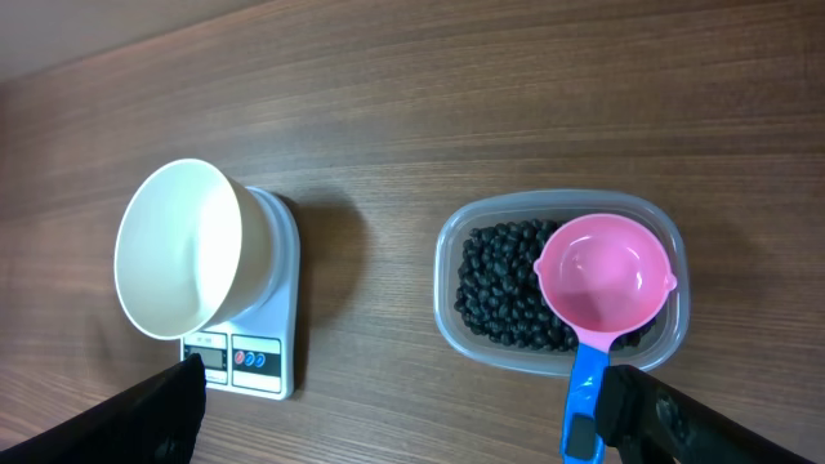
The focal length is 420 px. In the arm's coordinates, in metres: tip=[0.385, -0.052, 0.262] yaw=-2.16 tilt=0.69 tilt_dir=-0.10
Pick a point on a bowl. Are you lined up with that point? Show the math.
Bowl: pixel (560, 205)
Where the gripper would land, going straight down: (520, 330)
Offset right in the picture ≈ 0.031 m
Offset up in the picture ≈ 0.085 m
Picture right, in the arm's axes = (cos(yaw), sin(yaw)) = (cos(-2.16), sin(-2.16)) = (-0.556, -0.831)
Picture up, in the arm's axes = (-sin(yaw), cos(yaw)) = (0.831, -0.556)
Move = offset right · picture right + offset up · picture up = 0.031 · (-0.556, -0.831) + 0.085 · (0.831, -0.556) = (0.053, -0.073) m
Goal = tip + move = (0.385, -0.052) + (0.053, -0.073) = (0.438, -0.125) m
Length of the move = √(0.053² + (-0.073)²) = 0.090 m
Lined up (within 0.02 m)? 0.090 ≥ 0.02, so no
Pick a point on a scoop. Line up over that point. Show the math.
Scoop: pixel (602, 264)
Where the gripper would land, going straight down: (520, 330)
Offset right in the picture ≈ 0.056 m
Offset up in the picture ≈ 0.044 m
Picture right, in the arm's axes = (cos(yaw), sin(yaw)) = (cos(-2.16), sin(-2.16)) = (-0.556, -0.831)
Picture up, in the arm's axes = (-sin(yaw), cos(yaw)) = (0.831, -0.556)
Move = offset right · picture right + offset up · picture up = 0.056 · (-0.556, -0.831) + 0.044 · (0.831, -0.556) = (0.005, -0.071) m
Goal = tip + move = (0.385, -0.052) + (0.005, -0.071) = (0.390, -0.123) m
Length of the move = √(0.005² + (-0.071)²) = 0.071 m
Lined up to begin with (within 0.02 m)? 0.071 ≥ 0.02, so no
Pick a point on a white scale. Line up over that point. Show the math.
White scale: pixel (245, 347)
Where the gripper would land, going straight down: (520, 330)
Offset right in the picture ≈ -0.285 m
Offset up in the picture ≈ -0.029 m
Picture right, in the arm's axes = (cos(yaw), sin(yaw)) = (cos(-2.16), sin(-2.16)) = (-0.556, -0.831)
Picture up, in the arm's axes = (-sin(yaw), cos(yaw)) = (0.831, -0.556)
Move = offset right · picture right + offset up · picture up = -0.285 · (-0.556, -0.831) + (-0.029) · (0.831, -0.556) = (0.134, 0.253) m
Goal = tip + move = (0.385, -0.052) + (0.134, 0.253) = (0.519, 0.201) m
Length of the move = √(0.134² + 0.253²) = 0.286 m
Lined up to begin with (within 0.02 m)? 0.286 ≥ 0.02, so no
